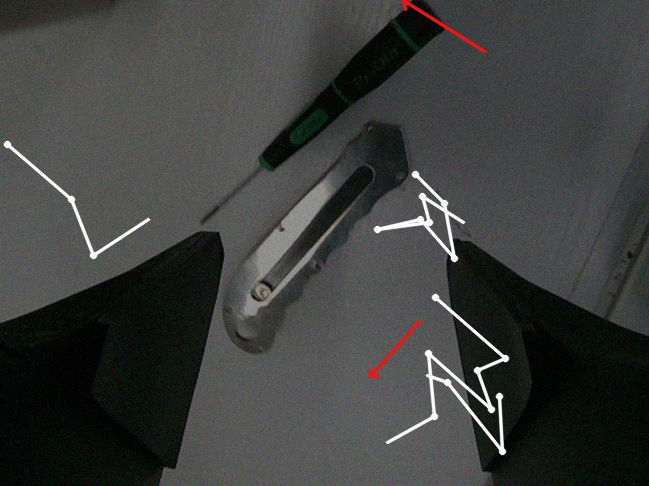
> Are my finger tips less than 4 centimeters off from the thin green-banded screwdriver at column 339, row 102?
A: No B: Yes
A
